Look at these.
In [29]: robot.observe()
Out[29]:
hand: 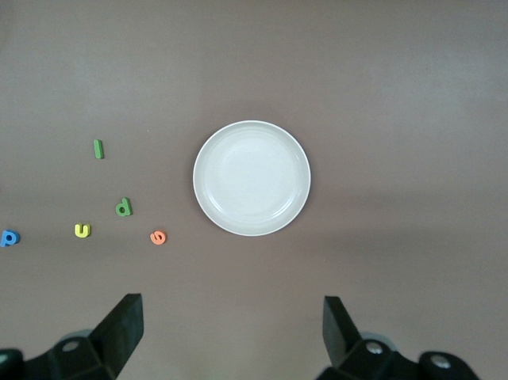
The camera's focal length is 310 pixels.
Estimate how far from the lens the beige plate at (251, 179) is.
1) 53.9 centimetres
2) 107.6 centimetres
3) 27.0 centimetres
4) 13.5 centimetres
1) 53.9 centimetres

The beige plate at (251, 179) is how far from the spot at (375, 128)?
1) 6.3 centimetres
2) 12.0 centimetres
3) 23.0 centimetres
3) 23.0 centimetres

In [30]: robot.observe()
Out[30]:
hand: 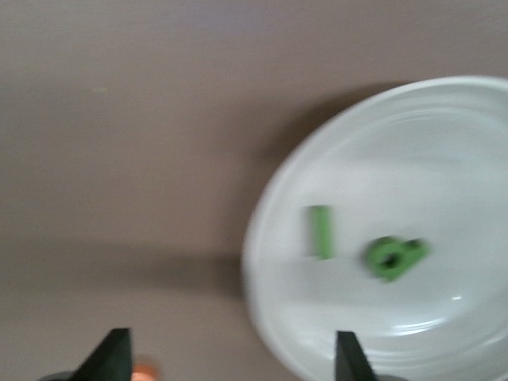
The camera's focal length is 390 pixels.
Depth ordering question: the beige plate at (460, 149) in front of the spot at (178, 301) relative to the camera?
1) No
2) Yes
2) Yes

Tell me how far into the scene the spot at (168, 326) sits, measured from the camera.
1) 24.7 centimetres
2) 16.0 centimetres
1) 24.7 centimetres

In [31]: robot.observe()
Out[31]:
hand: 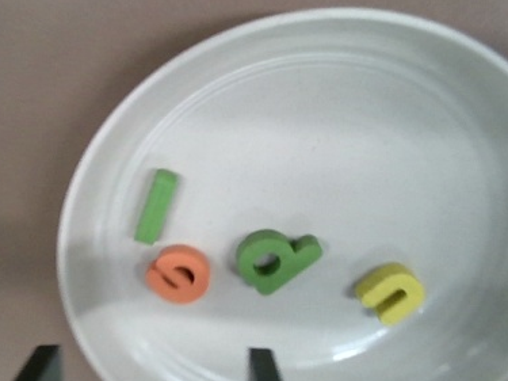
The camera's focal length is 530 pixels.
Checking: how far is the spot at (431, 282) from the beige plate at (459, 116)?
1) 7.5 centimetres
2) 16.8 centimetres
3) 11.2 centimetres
1) 7.5 centimetres

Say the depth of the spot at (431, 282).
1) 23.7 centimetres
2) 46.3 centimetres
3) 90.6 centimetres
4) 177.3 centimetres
1) 23.7 centimetres

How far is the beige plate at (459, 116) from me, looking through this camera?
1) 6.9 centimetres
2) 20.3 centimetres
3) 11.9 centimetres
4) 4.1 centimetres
2) 20.3 centimetres

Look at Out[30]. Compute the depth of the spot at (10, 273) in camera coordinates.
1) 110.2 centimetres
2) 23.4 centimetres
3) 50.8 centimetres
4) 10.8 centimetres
2) 23.4 centimetres

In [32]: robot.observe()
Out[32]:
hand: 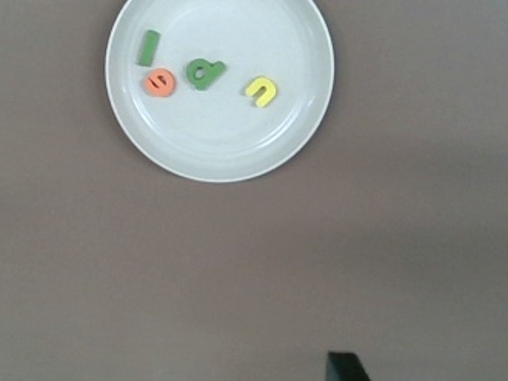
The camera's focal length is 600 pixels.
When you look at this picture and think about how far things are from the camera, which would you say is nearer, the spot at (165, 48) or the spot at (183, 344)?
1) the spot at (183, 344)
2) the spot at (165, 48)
2) the spot at (165, 48)

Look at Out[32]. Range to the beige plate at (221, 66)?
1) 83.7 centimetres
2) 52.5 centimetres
2) 52.5 centimetres

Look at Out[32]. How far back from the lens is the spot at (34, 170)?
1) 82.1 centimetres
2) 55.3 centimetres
2) 55.3 centimetres

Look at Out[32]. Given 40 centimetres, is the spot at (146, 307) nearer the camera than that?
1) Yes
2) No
2) No

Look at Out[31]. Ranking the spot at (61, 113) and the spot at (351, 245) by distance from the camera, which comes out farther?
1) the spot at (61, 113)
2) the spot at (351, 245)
2) the spot at (351, 245)

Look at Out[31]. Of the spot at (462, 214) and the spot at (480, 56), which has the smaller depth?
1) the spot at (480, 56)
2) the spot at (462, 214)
1) the spot at (480, 56)

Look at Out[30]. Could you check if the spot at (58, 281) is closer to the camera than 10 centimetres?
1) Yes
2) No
2) No

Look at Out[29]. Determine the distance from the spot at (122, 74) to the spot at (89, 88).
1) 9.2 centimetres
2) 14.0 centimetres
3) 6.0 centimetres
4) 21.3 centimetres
3) 6.0 centimetres

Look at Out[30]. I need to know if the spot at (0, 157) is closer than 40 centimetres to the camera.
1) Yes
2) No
1) Yes

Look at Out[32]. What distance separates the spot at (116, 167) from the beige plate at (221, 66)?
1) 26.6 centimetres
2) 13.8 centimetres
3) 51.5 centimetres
2) 13.8 centimetres

